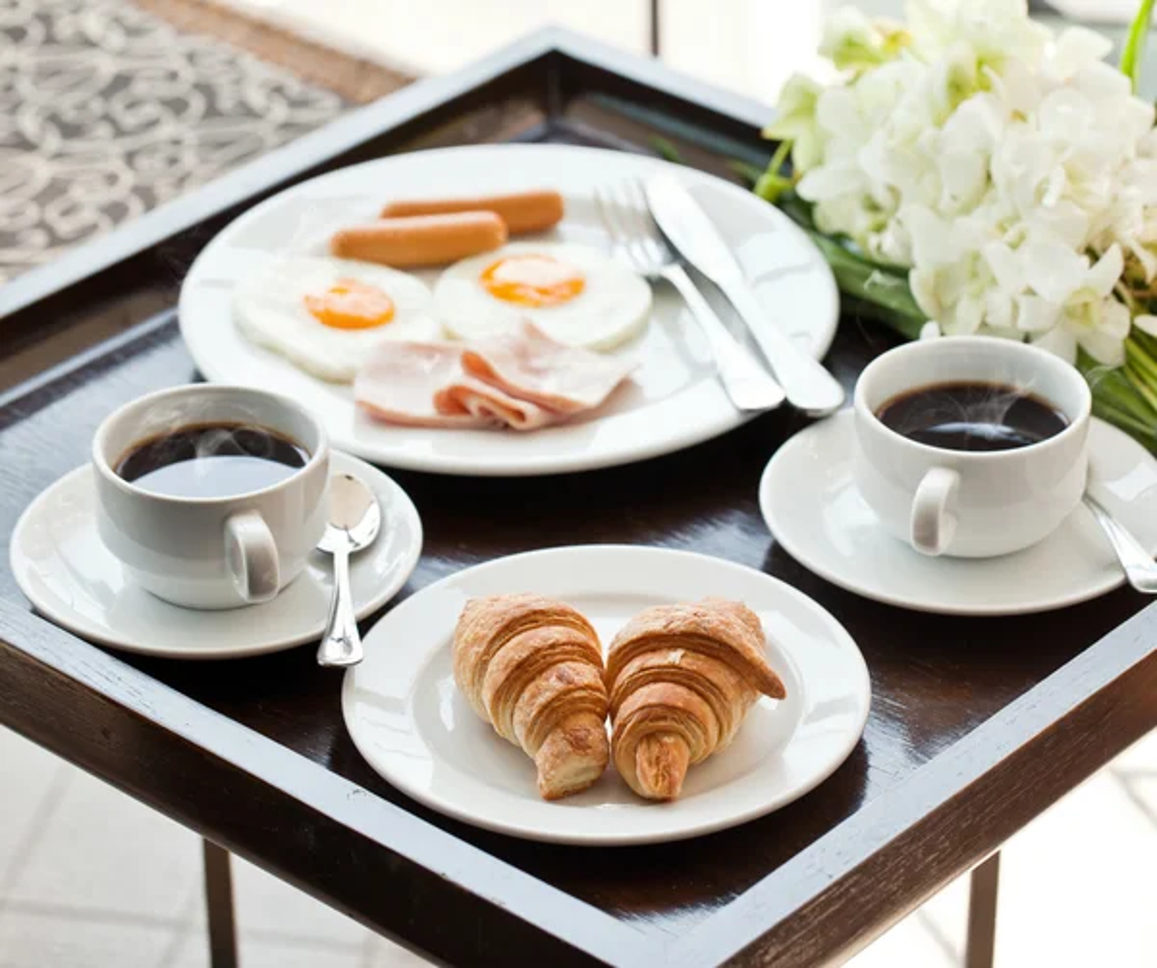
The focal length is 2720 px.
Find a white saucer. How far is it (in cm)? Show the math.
Position in the image: (608, 592)
Endpoints: (342, 704), (870, 697)
Apparent size = sqrt((870 - 342)^2 + (704 - 697)^2) = 528 px
Actual size ≈ 17.8 cm
Depth = focal length * actual size / apparent size = 2720 * 17.8 / 528 = 91.7 cm
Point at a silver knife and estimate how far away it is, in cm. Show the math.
Position in the image: (741, 295)
Endpoints: (650, 178), (830, 411)
Apparent size = sqrt((830 - 650)^2 + (411 - 178)^2) = 294 px
Actual size ≈ 12.6 cm
Depth = focal length * actual size / apparent size = 2720 * 12.6 / 294 = 116.6 cm
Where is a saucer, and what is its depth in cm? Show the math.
Position in the image: (182, 631)
Endpoints: (16, 581), (413, 569)
Apparent size = sqrt((413 - 16)^2 + (581 - 569)^2) = 397 px
Actual size ≈ 14.2 cm
Depth = focal length * actual size / apparent size = 2720 * 14.2 / 397 = 97.3 cm
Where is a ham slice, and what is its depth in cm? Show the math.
Position in the image: (484, 382)
Endpoints: (353, 386), (625, 376)
Apparent size = sqrt((625 - 353)^2 + (386 - 376)^2) = 272 px
Actual size ≈ 10.9 cm
Depth = focal length * actual size / apparent size = 2720 * 10.9 / 272 = 109.0 cm
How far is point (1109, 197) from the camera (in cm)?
107.2
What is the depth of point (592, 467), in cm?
104.4
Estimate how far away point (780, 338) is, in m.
1.116
